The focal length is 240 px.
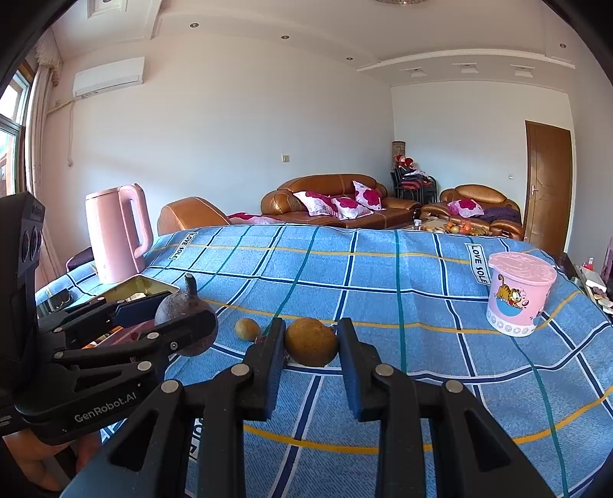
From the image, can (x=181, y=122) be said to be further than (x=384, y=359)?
Yes

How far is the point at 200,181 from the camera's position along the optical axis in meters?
2.161

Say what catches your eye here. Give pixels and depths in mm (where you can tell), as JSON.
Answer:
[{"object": "pink lidded tub", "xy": [518, 293]}, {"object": "pink kettle", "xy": [115, 234], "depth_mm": 390}, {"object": "brownish-yellow round fruit", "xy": [312, 343], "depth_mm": 104}, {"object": "smaller brown fruit", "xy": [247, 329], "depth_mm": 247}]

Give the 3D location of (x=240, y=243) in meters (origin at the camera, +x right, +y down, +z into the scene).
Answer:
(-0.142, -0.042, 0.470)

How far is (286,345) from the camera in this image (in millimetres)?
108

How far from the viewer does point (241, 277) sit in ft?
1.265

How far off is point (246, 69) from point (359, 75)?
2.063 m

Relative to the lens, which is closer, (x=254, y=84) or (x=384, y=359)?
(x=384, y=359)

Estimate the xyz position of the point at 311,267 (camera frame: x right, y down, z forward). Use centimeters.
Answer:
(0.4, 0.5, 38.9)

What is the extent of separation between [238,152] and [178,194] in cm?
80.8

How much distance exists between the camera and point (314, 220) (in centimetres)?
216.6

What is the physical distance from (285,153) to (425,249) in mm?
2723

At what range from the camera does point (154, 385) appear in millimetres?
73

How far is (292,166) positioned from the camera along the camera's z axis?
2796 mm

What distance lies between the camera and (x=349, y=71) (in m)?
2.851

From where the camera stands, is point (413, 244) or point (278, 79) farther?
point (278, 79)

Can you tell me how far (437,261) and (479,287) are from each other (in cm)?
8.4

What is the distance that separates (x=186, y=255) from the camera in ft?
1.545
